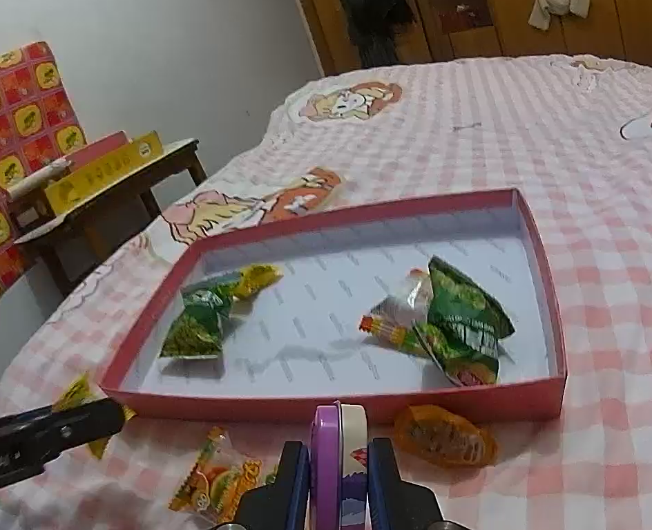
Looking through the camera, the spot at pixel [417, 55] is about 299 cm away.
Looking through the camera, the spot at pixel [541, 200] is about 34 cm away.
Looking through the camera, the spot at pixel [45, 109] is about 128 cm away.
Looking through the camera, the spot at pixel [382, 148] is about 64 cm away.
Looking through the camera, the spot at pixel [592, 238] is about 26 cm away.
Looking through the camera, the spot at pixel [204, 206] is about 61 cm away.
